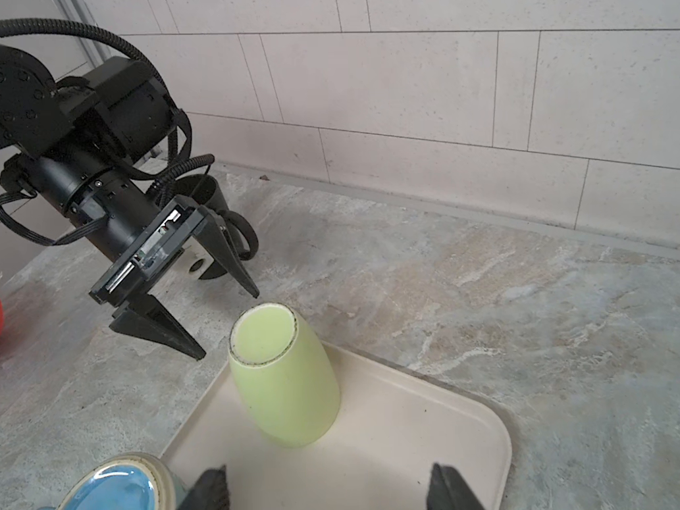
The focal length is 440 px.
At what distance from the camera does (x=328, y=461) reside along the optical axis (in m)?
0.388

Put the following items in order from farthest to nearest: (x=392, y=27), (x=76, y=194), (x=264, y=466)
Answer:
1. (x=392, y=27)
2. (x=264, y=466)
3. (x=76, y=194)

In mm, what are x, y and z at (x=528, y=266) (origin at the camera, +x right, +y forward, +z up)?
(203, 483, -11)

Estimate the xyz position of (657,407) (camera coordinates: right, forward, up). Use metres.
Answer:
(0.255, 0.366, -0.113)

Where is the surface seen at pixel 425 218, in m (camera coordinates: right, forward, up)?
(0.107, 0.558, 0.043)

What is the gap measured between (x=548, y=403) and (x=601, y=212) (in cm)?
22.7

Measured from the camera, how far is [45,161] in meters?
0.345

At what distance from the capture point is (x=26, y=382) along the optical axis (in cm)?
51.5

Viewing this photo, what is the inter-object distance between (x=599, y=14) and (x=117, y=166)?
42.9cm

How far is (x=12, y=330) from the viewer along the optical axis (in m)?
0.580

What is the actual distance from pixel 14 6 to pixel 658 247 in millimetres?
906

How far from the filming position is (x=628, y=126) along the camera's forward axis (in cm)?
42.4

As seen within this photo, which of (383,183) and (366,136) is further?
(383,183)

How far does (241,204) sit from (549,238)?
41.6 cm

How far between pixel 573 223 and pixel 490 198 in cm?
9.7

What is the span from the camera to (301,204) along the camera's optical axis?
623 mm

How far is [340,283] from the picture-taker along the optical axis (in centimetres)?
52.1

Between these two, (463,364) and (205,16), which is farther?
(205,16)

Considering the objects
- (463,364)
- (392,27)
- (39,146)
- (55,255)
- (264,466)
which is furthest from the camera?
(55,255)

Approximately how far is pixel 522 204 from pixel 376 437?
0.314 meters

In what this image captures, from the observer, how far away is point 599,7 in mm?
371

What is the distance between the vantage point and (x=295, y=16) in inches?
20.15

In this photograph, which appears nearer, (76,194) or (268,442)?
(76,194)
